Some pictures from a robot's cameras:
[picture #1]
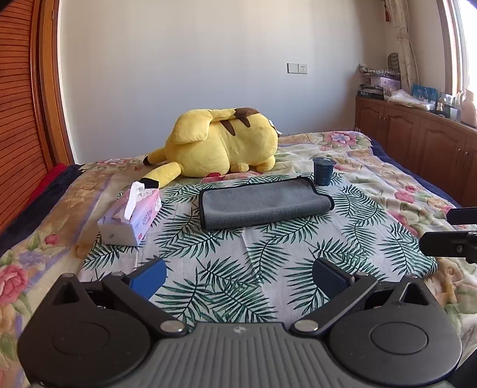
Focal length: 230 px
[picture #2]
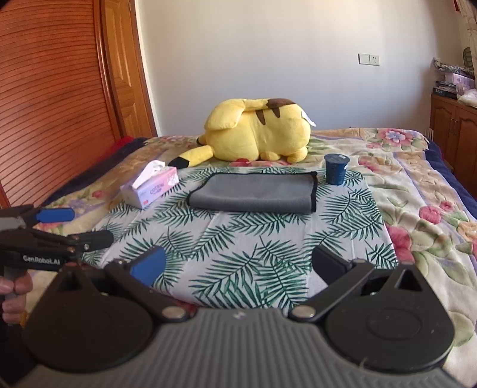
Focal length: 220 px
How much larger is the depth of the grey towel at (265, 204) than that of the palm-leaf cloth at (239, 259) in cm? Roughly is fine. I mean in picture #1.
14 cm
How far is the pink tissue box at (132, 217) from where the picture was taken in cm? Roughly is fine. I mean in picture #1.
38 cm
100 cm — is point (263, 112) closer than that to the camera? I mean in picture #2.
yes
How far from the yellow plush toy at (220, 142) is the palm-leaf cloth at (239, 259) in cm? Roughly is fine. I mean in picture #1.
43 cm
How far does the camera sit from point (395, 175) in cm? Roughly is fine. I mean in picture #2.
54 cm
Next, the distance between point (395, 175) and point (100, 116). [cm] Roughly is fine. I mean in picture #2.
117 cm
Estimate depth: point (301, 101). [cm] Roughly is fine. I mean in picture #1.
161 cm
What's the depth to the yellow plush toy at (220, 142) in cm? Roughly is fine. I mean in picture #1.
69 cm
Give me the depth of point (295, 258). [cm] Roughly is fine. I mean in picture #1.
35 cm
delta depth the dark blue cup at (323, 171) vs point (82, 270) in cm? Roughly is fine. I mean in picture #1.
24 cm
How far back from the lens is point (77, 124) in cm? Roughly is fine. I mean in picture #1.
139 cm
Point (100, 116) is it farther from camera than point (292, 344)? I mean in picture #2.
yes
